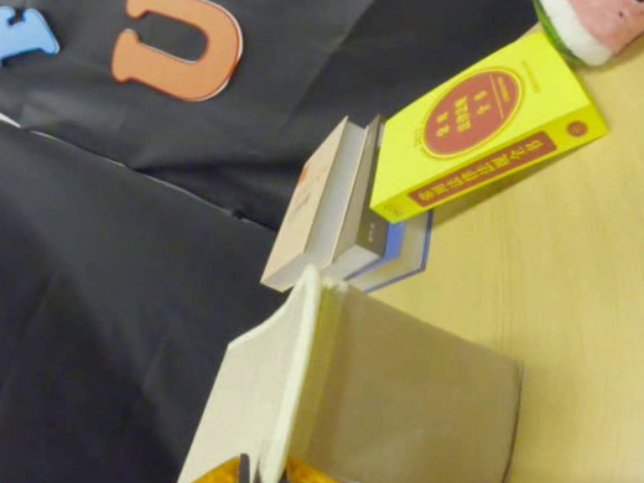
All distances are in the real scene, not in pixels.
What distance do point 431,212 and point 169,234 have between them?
2.496 feet

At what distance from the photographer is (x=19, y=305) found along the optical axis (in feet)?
2.700

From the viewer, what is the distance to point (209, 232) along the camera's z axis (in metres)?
1.025

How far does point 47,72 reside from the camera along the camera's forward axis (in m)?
0.836

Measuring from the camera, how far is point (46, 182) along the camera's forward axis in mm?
963

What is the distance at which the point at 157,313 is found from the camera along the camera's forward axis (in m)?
0.929

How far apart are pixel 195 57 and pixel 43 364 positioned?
0.922 meters

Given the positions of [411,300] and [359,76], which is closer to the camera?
[411,300]

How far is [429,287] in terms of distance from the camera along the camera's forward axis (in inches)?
15.12

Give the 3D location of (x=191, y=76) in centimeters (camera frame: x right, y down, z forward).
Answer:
(-27.2, -42.6, 77.6)

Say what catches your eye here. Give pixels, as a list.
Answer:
- wooden table (635, 271)
- box lid (264, 383)

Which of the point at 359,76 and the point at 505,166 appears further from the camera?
the point at 359,76

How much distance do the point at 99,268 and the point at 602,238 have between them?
3.444 feet

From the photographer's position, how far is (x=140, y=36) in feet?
2.317

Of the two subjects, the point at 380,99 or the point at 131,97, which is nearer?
the point at 380,99

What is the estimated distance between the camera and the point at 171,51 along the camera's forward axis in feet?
2.393

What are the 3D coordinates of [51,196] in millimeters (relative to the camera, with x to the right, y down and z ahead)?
(-769, -171, 954)

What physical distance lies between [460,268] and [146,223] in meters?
0.872
